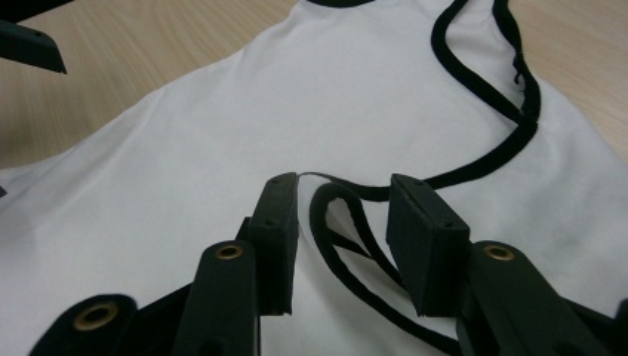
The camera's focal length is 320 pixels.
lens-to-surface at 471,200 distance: 6 inches
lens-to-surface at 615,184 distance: 6 inches
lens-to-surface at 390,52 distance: 9 inches
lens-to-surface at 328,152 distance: 7 inches
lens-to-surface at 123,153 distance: 8 inches
